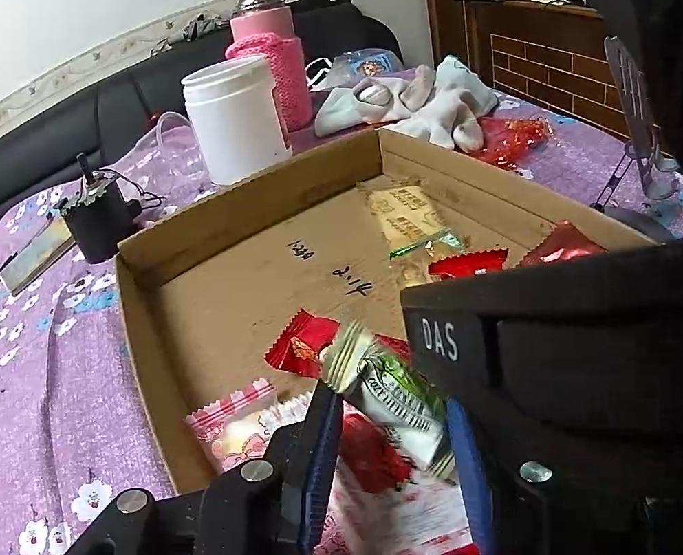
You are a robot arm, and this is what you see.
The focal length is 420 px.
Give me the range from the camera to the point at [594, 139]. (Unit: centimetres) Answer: Depth: 29.3 centimetres.
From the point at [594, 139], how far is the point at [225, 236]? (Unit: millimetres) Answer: Around 299 millimetres.
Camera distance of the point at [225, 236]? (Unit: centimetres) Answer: The camera is 27.4 centimetres from the point at [225, 236].
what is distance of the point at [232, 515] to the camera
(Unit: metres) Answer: 0.065 metres.
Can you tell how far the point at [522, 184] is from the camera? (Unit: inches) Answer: Roughly 8.3 inches from the viewpoint.
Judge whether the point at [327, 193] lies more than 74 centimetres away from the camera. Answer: no
